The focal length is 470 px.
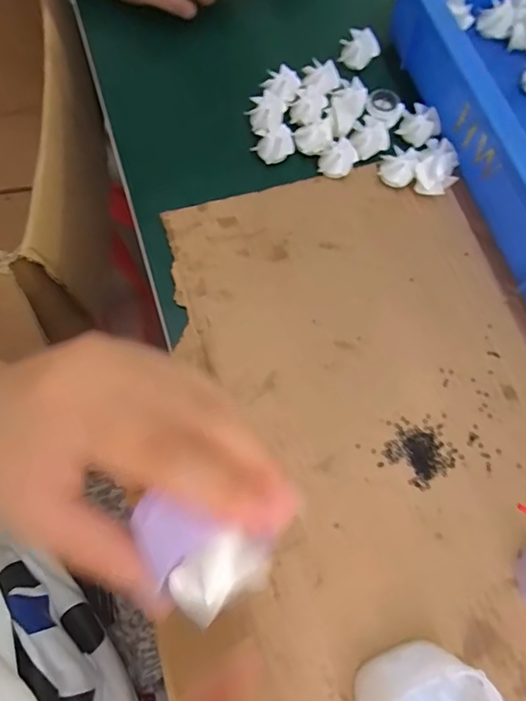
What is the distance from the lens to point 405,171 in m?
0.374

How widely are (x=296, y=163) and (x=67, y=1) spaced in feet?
0.882

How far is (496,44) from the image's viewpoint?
43.3 cm

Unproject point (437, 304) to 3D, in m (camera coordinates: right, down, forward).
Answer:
(0.132, -0.034, 0.355)

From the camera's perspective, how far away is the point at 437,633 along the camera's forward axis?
28.0cm

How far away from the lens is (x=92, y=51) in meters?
0.458

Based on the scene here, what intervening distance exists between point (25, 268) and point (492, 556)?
1.281 feet

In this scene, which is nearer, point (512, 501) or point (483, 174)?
point (512, 501)

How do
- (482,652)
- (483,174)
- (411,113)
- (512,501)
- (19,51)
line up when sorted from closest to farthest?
(482,652)
(512,501)
(483,174)
(411,113)
(19,51)

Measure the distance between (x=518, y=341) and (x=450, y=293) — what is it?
0.060m

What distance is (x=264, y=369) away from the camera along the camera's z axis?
337 millimetres

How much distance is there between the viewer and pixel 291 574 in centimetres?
29.4

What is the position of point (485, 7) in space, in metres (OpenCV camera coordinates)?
(0.200, -0.307, 0.423)

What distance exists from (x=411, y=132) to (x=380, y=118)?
29 millimetres

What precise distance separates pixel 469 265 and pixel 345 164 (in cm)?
12.6

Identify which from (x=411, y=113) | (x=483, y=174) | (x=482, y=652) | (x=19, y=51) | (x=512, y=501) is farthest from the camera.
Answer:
(x=19, y=51)

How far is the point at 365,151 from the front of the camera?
1.280 ft

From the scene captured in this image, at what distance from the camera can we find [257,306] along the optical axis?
354mm

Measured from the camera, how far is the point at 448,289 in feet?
1.182

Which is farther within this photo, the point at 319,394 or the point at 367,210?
the point at 367,210

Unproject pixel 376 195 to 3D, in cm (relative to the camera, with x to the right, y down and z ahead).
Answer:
(9.4, -12.9, 39.1)

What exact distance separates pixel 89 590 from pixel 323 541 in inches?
8.67

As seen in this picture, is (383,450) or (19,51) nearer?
(383,450)
